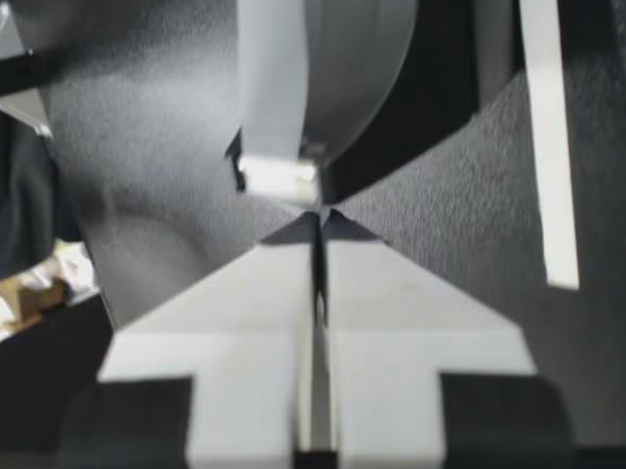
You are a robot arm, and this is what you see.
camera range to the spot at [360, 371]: 0.062m
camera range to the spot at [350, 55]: 0.141m
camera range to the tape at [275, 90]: 0.147m
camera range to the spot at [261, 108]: 0.150m
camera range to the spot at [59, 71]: 0.356m
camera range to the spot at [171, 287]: 0.356m
